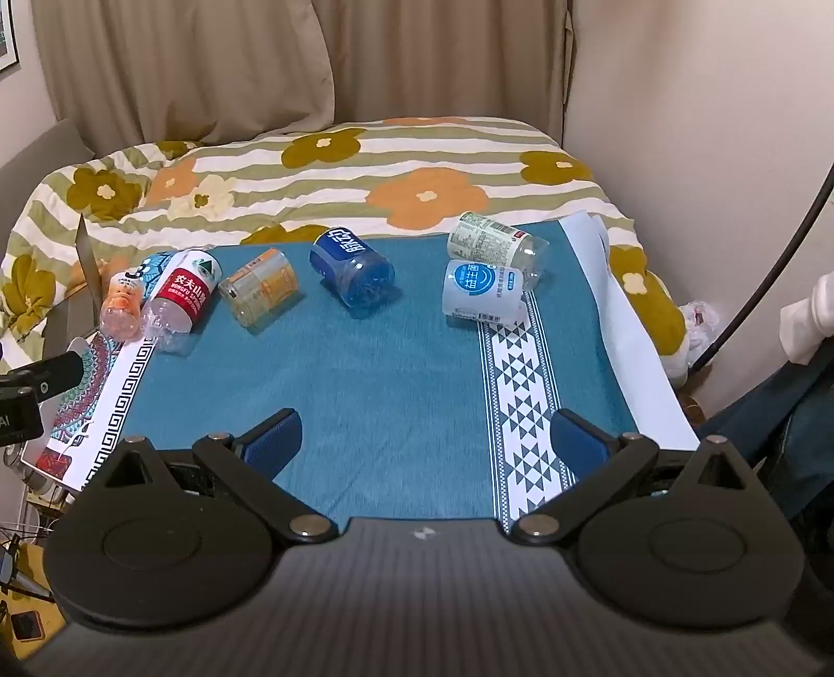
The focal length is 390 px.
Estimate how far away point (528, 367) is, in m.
0.365
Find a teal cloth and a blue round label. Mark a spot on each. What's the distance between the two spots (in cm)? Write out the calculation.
Teal cloth: pixel (386, 391), depth ≈ 35.5 cm
Blue round label: pixel (473, 278), depth ≈ 36.8 cm
Difference across the image ≈ 13.4 cm
Depth difference = 36.8 - 35.5 = 1.3 cm
Total distance = sqrt(difference across the image^2 + depth difference^2) = sqrt(13.4^2 + 1.3^2) = 13.5 cm
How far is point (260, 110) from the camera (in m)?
1.259
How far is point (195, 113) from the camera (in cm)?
126.7
